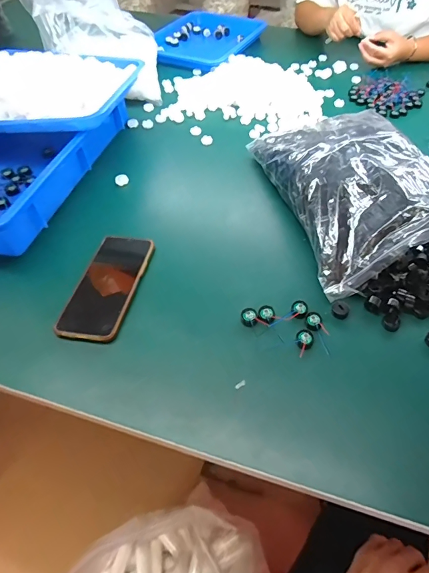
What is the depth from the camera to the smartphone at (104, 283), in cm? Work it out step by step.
Opposite edges: (132, 238), (81, 340)
True size across the line of sight ≈ 15.4 cm
Size in the image = √((132 − 81)² + (340 − 238)²) = 114 px
Focal length ≈ 380 px
Distance from the camera = focal length × true size ÷ size in the image = 380 × 15.4 ÷ 114 = 51.3 cm
